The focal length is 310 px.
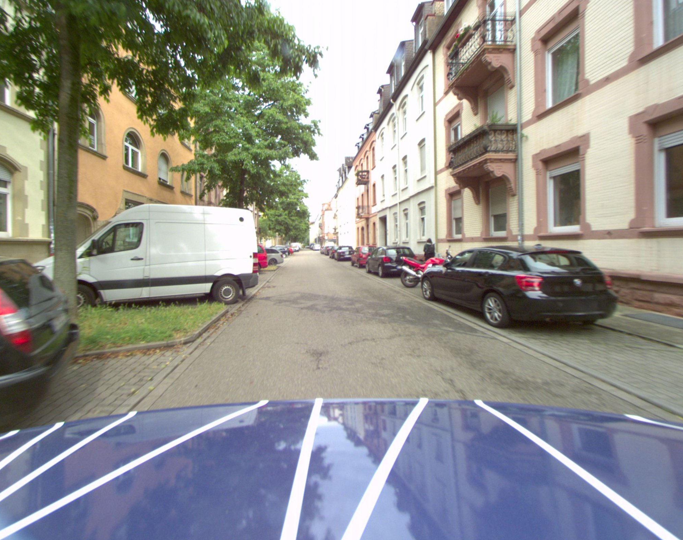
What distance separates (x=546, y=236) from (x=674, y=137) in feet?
11.1

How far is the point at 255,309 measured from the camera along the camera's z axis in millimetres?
8302

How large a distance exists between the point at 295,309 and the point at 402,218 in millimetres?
14493

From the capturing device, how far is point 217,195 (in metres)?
28.1

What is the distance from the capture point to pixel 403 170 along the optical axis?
20.6 m

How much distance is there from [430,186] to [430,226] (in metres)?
2.02

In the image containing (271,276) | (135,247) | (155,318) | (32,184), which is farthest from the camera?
(271,276)

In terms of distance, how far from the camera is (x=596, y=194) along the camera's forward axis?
7.26m

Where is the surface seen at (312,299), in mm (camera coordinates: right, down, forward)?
(-938, 896, 9608)

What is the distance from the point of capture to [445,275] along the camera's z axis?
7.36 m

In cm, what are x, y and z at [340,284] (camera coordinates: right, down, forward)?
(-11, 57, 1306)

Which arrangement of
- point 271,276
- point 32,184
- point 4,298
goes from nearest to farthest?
point 4,298 → point 32,184 → point 271,276

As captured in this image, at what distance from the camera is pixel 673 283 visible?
5932 mm

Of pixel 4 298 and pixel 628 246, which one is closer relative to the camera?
pixel 4 298

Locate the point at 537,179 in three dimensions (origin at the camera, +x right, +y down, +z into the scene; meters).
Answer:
(5.44, -2.56, 8.98)

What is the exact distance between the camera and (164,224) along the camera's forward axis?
7171 mm

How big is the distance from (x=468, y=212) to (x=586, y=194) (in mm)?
5235

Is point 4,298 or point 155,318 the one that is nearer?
point 4,298

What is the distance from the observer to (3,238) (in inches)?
318

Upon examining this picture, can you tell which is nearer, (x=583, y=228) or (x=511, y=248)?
(x=583, y=228)

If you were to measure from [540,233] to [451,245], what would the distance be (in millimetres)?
5308

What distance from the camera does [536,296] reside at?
4.91 metres

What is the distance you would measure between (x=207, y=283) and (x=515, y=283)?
22.0 feet
